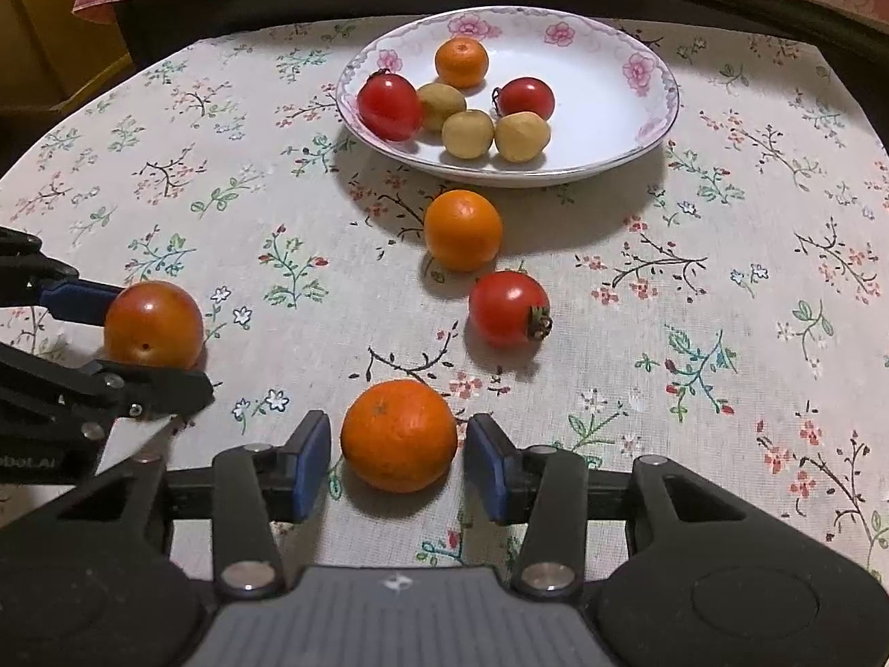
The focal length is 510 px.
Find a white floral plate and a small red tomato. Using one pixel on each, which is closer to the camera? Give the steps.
White floral plate: pixel (612, 57), depth: about 26.1 cm
Small red tomato: pixel (507, 307), depth: about 17.5 cm
Compare the depths: 17.5 < 26.1
Answer: small red tomato
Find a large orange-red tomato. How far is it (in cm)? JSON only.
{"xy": [154, 324], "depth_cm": 17.4}
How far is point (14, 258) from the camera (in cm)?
15.8
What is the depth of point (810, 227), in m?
0.20
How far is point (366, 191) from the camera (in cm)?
25.2
